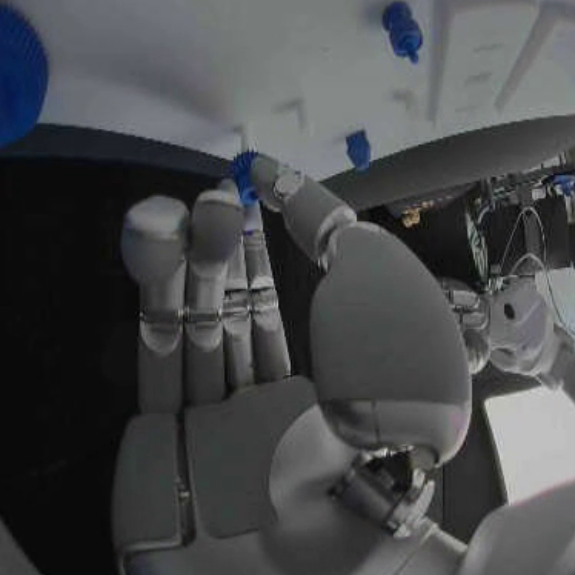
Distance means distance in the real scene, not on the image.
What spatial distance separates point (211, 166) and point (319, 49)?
5.12 inches

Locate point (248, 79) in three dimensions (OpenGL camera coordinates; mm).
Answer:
(-20, 83, -81)

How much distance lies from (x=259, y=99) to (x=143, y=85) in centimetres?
6.3

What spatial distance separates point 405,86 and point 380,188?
295 millimetres

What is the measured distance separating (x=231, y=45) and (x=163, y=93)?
0.04m

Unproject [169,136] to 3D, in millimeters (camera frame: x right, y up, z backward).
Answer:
(-77, 76, -106)

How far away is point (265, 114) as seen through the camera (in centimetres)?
11.2

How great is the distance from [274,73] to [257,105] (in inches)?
0.97

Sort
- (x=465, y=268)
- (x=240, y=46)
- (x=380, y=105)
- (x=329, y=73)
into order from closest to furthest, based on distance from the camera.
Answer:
1. (x=240, y=46)
2. (x=329, y=73)
3. (x=380, y=105)
4. (x=465, y=268)

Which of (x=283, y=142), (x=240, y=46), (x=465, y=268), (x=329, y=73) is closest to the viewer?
(x=240, y=46)

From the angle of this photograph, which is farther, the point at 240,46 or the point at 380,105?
the point at 380,105

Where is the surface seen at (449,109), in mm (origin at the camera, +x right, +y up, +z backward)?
(132, 110, -110)

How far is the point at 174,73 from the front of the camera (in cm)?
6.4

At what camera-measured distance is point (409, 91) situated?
0.321 ft

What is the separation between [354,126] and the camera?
0.14 m

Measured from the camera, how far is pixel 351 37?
6.2 centimetres

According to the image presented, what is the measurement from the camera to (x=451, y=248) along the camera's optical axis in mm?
1954

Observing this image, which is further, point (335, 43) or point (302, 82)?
point (302, 82)

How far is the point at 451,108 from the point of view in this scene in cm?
10.8

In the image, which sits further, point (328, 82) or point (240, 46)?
point (328, 82)

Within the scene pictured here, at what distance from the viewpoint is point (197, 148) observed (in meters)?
0.13

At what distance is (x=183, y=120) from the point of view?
0.320 ft

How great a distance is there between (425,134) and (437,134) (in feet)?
0.05
